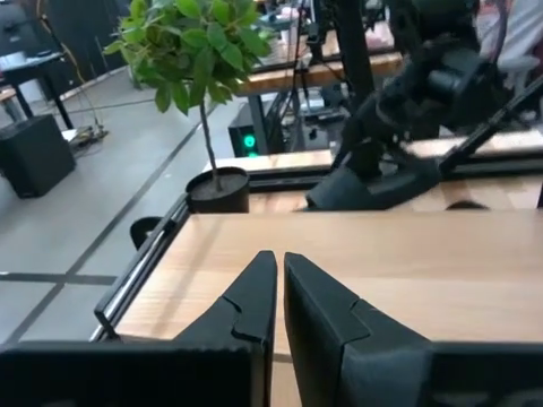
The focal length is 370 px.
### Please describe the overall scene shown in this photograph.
The photograph shows an indoor workspace with a pale wooden table in front of the camera and dark gripper fingers at the bottom edge. A leafy green potted plant stands near the far left corner of the table, and a black robotic arm is visible at the upper right. Further tables and assorted equipment occupy the background above a grey floor.

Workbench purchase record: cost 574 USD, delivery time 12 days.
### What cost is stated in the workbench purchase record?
574 USD

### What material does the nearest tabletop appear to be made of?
The nearest tabletop appears to be made of light-coloured wood.

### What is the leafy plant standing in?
The leafy plant is standing in a black pot.

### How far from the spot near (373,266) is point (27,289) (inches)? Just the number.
91.7

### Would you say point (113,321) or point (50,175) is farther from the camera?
point (50,175)

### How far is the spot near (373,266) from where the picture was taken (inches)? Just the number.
14.2

